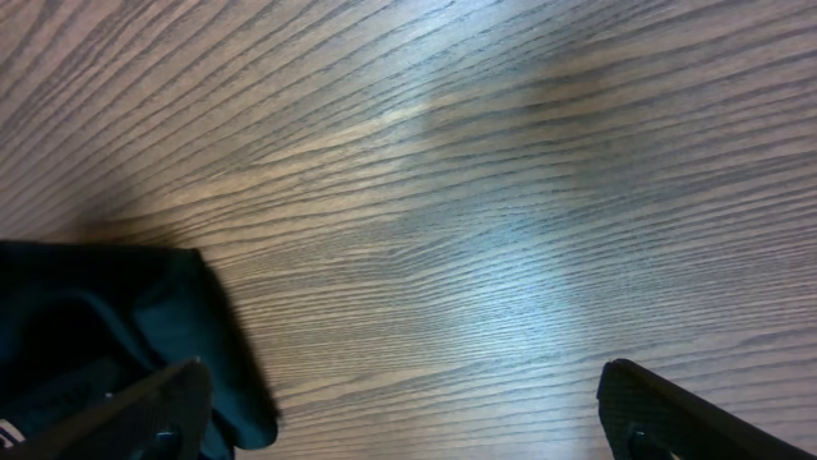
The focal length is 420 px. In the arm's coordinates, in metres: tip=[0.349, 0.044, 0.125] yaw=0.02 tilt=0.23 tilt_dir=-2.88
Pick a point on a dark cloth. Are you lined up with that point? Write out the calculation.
Dark cloth: at (115, 311)
Where the gripper would land: (465, 178)
Gap right in the image ≈ -0.201 m
Gap up in the image ≈ -0.086 m
Image right, in the arm's axes = (cos(yaw), sin(yaw)) = (cos(0.02), sin(0.02)) = (1.000, 0.020)
Image up, in the arm's axes = (-sin(yaw), cos(yaw)) = (-0.020, 1.000)
Move = gap right × image right + gap up × image up = -0.201 × (1.000, 0.020) + (-0.086) × (-0.020, 1.000) = (-0.199, -0.090) m
Goal = tip + move = (0.349, 0.044) + (-0.199, -0.090) = (0.150, -0.046) m
Length of the move = √((-0.199)² + (-0.090)²) = 0.218 m
Lined up (within 0.02 m)? 0.218 ≥ 0.02, so no
